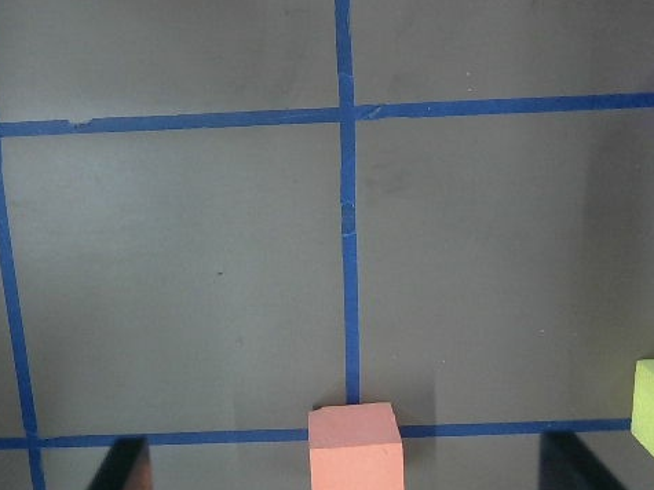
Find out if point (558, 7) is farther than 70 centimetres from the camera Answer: No
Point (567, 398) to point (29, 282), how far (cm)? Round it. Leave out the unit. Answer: 41
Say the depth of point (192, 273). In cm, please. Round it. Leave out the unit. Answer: 46
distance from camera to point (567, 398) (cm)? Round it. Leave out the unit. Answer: 49
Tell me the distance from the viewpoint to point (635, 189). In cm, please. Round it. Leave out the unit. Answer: 45
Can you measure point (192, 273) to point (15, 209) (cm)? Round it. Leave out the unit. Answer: 13
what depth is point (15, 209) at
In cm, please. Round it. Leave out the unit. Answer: 44
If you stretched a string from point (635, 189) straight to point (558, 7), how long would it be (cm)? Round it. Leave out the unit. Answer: 14
